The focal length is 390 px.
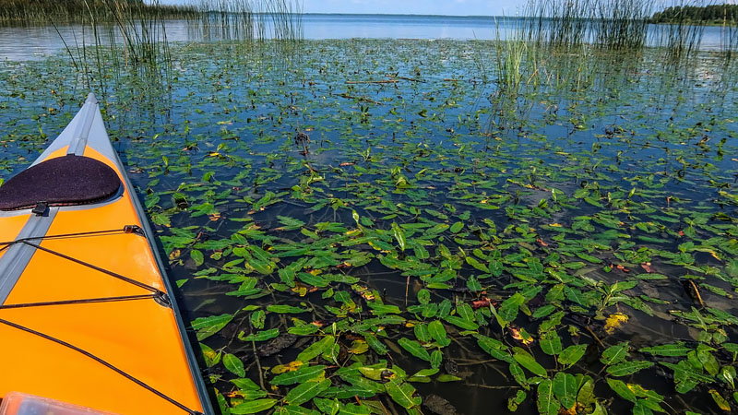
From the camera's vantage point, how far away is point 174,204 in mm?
2686

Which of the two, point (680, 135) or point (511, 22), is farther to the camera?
point (511, 22)

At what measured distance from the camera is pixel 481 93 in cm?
623

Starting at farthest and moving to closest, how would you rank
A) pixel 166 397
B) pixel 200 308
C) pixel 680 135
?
pixel 680 135 > pixel 200 308 > pixel 166 397

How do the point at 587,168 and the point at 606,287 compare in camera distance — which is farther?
the point at 587,168

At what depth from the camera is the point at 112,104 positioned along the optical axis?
515 cm

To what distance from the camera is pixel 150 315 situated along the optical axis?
131cm

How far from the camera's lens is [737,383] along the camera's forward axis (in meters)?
1.41

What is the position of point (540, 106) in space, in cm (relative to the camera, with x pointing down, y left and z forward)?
(-143, -242, 553)

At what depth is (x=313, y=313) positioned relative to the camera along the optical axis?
1.77 m

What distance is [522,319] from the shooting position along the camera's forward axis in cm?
174

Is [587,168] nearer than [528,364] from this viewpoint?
No

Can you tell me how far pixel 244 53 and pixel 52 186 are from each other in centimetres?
931

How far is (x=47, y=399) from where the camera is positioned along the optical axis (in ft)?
2.31

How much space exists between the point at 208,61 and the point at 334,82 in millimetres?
3560

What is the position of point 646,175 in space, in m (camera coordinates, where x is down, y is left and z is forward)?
(-0.26, -2.29, 3.22)

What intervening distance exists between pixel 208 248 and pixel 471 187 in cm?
193

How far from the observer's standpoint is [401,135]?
4258mm

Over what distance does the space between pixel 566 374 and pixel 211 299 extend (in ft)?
5.04

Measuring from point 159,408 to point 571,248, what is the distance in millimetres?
2098

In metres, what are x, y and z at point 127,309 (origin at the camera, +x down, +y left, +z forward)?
(0.34, 0.81, 1.31)

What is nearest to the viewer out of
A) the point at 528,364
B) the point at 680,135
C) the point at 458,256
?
the point at 528,364

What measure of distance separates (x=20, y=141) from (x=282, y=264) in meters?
3.38
